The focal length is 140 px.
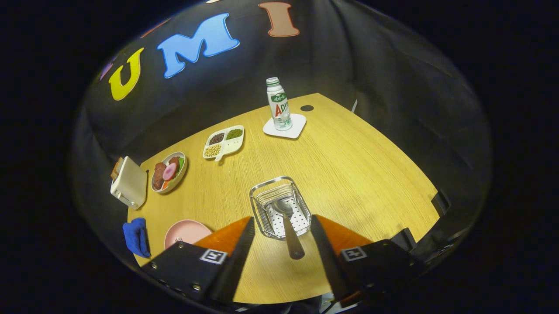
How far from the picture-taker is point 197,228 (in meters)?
0.254

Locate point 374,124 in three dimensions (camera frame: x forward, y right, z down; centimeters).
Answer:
(56.7, 43.8, -21.2)

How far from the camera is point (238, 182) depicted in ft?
1.154

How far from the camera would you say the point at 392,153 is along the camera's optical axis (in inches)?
11.93

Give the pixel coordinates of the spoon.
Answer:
(289, 226)

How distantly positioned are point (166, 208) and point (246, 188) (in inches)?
12.16

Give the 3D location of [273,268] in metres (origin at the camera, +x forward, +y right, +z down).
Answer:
(0.194, -0.019, 0.225)

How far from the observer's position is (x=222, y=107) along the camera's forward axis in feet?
1.897

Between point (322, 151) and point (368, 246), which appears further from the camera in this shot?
point (322, 151)

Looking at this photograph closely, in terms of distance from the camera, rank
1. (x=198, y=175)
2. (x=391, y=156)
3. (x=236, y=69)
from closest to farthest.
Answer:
(x=391, y=156)
(x=198, y=175)
(x=236, y=69)

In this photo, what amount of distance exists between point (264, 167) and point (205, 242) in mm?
294

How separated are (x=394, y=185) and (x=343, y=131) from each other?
0.773 feet

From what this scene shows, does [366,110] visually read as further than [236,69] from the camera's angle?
Yes

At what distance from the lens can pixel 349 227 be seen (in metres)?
0.219

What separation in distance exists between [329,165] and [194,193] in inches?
15.05

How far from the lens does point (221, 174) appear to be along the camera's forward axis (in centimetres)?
38.5

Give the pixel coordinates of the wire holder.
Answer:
(279,205)

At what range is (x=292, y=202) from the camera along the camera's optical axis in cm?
28.0

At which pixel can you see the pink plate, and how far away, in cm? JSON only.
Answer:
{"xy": [188, 230], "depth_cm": 25.3}

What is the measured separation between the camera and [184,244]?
0.063 meters
